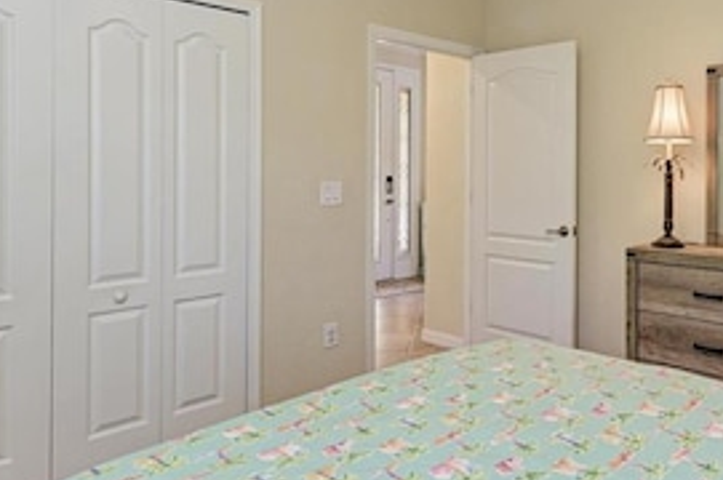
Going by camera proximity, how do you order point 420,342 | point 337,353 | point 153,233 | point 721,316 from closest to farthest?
1. point 721,316
2. point 153,233
3. point 337,353
4. point 420,342

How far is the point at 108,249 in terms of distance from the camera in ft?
9.94

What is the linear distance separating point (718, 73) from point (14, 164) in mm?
3102

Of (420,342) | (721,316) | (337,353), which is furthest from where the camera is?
(420,342)

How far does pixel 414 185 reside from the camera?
7853 millimetres

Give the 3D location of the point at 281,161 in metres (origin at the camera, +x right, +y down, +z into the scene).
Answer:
(-0.35, -0.41, 3.44)

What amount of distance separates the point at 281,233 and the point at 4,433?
4.27 feet

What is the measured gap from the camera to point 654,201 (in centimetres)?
334

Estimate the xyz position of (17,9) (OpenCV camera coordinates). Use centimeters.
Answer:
(-123, -88, 272)

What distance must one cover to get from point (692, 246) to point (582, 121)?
1053 mm

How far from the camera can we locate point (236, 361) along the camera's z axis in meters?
3.39

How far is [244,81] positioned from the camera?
129 inches

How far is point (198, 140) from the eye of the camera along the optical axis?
3191 mm

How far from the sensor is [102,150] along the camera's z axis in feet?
9.74

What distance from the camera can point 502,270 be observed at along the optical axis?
4067 mm

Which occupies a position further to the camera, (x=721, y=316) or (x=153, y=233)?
(x=153, y=233)

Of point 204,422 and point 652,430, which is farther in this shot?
point 204,422

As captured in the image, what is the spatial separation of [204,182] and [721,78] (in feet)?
8.45

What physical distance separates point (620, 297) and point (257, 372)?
195 centimetres

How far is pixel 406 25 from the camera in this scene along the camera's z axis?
3799 millimetres

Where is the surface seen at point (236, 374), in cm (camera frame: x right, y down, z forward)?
(-53, 61, 340)

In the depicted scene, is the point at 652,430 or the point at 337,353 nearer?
the point at 652,430

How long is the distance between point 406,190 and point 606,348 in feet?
14.6
